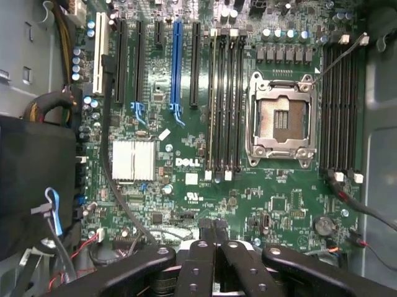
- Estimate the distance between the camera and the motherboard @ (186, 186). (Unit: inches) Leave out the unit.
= 10.6
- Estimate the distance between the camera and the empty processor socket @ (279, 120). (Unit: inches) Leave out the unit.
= 10.5
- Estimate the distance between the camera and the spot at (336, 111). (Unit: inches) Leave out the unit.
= 10.4
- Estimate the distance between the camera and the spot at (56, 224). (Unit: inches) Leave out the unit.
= 7.1
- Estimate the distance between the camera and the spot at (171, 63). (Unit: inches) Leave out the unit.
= 10.6
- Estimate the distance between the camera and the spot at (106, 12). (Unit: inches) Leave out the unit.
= 10.6
